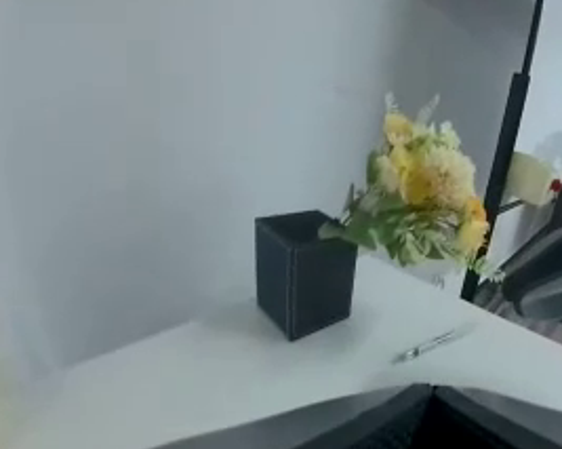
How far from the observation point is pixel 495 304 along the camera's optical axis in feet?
5.177

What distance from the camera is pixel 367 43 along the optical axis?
2.035ft

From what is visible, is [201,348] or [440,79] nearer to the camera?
[201,348]

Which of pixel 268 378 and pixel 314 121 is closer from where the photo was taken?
pixel 268 378

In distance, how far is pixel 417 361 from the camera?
311 mm

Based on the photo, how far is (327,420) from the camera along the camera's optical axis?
0.248 feet

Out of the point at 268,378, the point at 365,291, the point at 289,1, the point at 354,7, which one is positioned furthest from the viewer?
the point at 354,7

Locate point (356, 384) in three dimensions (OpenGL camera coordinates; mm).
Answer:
(65, -160, -293)

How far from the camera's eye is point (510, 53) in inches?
38.24

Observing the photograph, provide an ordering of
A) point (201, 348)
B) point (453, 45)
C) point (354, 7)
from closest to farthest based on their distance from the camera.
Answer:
point (201, 348) < point (354, 7) < point (453, 45)

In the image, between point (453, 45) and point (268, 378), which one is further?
point (453, 45)

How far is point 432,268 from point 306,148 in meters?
0.805

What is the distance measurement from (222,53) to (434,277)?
109.7cm

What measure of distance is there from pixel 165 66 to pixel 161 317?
1.276 ft

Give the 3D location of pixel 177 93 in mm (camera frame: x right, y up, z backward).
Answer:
(-158, 185, -480)

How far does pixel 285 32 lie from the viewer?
526mm

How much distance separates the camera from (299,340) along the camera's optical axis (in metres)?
0.362

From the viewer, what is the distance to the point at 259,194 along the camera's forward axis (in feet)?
2.029

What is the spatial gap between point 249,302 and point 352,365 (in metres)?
0.169

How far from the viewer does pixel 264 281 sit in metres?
0.389

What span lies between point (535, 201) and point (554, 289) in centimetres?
52.6

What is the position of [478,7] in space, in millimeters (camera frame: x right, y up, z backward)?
(554, 721, -764)

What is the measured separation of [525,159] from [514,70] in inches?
34.85
